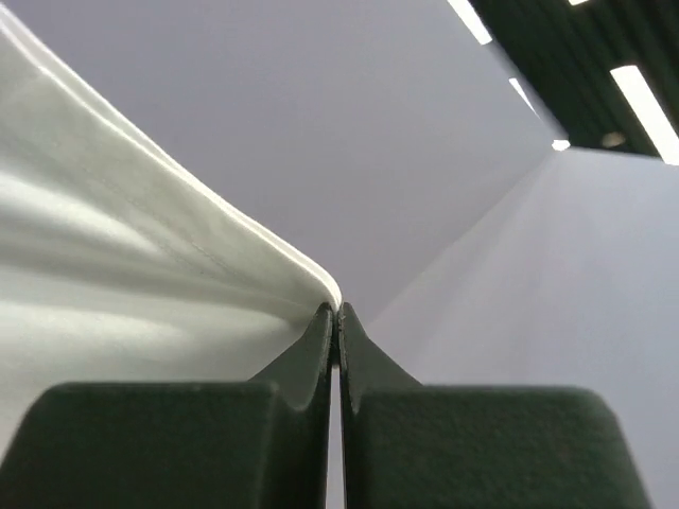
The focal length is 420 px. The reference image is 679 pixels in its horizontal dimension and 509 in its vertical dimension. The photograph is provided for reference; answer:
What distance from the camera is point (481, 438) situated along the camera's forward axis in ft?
0.10

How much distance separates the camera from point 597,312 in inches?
19.36

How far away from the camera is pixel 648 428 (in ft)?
1.29

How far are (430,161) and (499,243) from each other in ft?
0.56

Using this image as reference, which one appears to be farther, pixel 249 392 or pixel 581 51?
pixel 581 51

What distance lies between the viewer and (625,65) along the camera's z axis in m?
3.28

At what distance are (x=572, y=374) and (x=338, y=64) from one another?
19.87 inches

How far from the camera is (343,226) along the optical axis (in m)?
0.67

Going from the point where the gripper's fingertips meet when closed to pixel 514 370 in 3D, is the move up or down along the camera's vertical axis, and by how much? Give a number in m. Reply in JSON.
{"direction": "down", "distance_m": 0.117}

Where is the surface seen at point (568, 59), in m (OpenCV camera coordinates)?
(1.895, -1.655, 3.420)

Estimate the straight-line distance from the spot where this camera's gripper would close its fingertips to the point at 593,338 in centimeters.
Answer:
44.5

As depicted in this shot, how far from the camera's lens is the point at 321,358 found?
9.4cm

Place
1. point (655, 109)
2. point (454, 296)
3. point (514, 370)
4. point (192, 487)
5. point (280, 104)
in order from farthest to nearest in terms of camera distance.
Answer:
1. point (655, 109)
2. point (454, 296)
3. point (280, 104)
4. point (514, 370)
5. point (192, 487)

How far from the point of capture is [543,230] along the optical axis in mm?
615

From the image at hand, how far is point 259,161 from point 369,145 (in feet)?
0.56

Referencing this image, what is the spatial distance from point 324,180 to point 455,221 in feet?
0.80

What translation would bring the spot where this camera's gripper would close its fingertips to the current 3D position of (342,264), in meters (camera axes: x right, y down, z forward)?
(0.005, -0.010, 0.534)

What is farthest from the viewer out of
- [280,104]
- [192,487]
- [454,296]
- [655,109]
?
[655,109]

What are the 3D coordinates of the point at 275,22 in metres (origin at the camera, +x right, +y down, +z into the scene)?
(-0.087, -0.320, 0.560)

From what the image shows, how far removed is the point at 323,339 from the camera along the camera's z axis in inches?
4.20

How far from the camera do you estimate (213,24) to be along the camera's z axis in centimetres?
54.1

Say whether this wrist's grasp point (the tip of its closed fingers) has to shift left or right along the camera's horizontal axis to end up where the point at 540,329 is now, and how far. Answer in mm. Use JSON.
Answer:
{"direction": "right", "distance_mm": 254}

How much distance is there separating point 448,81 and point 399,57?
89 millimetres

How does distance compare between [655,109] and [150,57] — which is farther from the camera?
[655,109]

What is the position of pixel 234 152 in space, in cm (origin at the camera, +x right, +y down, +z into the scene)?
(-14.9, -15.2, 59.0)

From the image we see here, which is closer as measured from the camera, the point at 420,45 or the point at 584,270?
the point at 584,270

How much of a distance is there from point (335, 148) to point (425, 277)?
0.26 meters
